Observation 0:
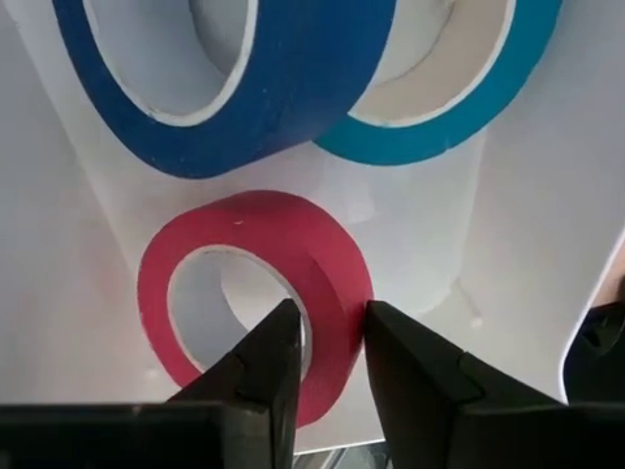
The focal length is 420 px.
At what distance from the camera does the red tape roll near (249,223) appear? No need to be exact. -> 102 millimetres, roughly.
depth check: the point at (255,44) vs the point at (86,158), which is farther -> I'd go with the point at (86,158).
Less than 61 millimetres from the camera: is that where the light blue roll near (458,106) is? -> No
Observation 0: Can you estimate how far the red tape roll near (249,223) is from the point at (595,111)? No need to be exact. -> I get 81 millimetres.
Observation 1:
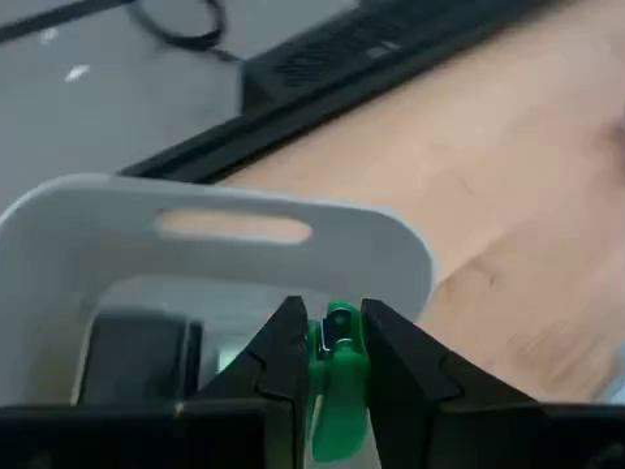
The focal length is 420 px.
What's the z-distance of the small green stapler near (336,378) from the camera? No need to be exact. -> The depth is 88 millimetres.
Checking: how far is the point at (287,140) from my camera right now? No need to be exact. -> Roughly 244 millimetres.
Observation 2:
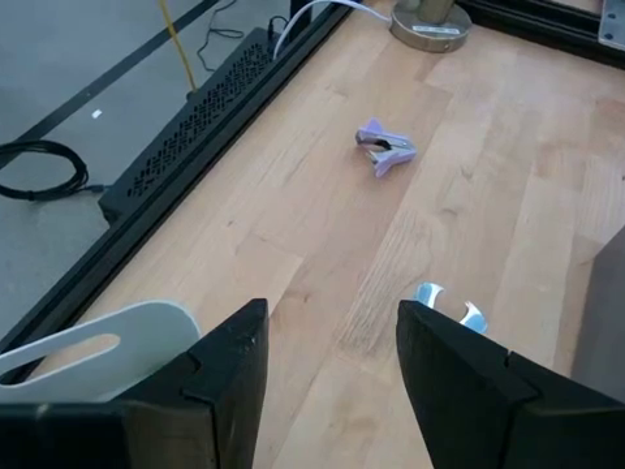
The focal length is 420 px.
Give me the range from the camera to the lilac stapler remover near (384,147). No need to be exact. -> 384 millimetres.
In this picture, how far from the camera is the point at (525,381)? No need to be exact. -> 66 millimetres, roughly.
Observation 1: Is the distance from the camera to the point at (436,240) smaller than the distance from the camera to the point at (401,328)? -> No
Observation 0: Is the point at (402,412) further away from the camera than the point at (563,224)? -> No
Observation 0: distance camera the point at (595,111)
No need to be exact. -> 95 millimetres from the camera.
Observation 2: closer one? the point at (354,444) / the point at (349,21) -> I'd say the point at (354,444).
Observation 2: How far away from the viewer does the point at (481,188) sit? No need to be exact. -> The point at (481,188) sits about 383 millimetres away.
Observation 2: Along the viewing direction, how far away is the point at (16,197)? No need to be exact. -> Roughly 1262 millimetres from the viewpoint.
